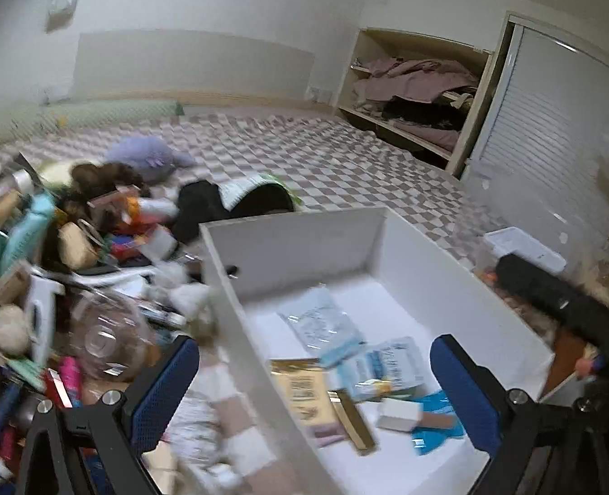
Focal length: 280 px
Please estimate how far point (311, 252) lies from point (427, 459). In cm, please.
28.4 centimeters or so.
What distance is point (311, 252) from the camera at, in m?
Point (311, 252) sits about 0.357 meters away.
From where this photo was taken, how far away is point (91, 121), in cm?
Estimated at 73.8 centimeters.
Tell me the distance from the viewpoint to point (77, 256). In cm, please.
Approximately 25.6 centimeters.
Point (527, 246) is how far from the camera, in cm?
The camera is 35.3 centimeters from point (527, 246).
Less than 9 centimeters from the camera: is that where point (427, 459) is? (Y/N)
N
